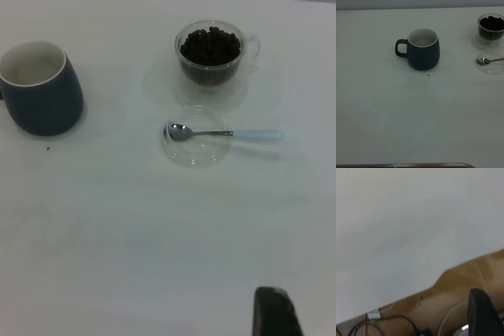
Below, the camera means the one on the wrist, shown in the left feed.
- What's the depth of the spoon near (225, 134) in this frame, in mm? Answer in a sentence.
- The spoon near (225, 134) sits 596 mm from the camera.
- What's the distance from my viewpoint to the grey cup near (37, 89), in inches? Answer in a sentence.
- From the viewpoint of this photo, the grey cup near (37, 89) is 21.0 in away.
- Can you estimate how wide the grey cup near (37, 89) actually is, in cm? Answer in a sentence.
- The width of the grey cup near (37, 89) is 9.2 cm.
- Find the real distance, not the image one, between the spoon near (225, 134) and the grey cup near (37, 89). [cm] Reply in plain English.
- Straight-line distance, the spoon near (225, 134) to the grey cup near (37, 89): 23.1 cm.
